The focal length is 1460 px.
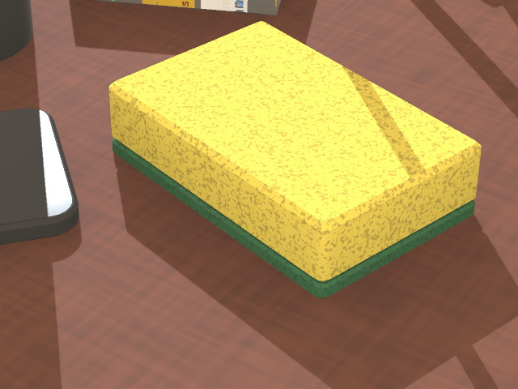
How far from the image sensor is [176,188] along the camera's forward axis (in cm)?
51.0

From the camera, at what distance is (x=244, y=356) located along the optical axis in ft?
1.466

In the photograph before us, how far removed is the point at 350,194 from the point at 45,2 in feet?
0.726

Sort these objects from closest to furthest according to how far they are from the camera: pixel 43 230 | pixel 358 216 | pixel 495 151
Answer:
pixel 358 216 < pixel 43 230 < pixel 495 151

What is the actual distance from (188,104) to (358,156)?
0.215 ft

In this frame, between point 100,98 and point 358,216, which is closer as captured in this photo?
point 358,216

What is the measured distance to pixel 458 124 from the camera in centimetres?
55.5

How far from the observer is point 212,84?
0.520 m

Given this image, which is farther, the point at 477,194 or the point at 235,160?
the point at 477,194

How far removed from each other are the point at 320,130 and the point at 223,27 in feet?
0.439

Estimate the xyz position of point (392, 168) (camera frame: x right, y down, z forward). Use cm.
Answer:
(4.4, -0.8, 47.7)

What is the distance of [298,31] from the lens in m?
0.613

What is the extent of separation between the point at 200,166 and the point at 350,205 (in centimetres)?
5.9

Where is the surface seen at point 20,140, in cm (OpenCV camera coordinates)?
(-8.6, -1.9, 52.8)

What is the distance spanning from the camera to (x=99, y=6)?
0.629 metres

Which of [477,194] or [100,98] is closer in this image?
[477,194]

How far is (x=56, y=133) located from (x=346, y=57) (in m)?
0.130

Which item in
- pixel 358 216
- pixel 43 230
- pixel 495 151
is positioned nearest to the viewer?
pixel 358 216

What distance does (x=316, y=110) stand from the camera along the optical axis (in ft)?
1.660

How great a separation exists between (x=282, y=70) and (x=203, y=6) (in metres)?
0.109

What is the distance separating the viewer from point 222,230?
49.7 centimetres

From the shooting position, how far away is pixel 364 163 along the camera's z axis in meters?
0.480

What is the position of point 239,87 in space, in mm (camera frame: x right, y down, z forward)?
(-7, -38, 518)
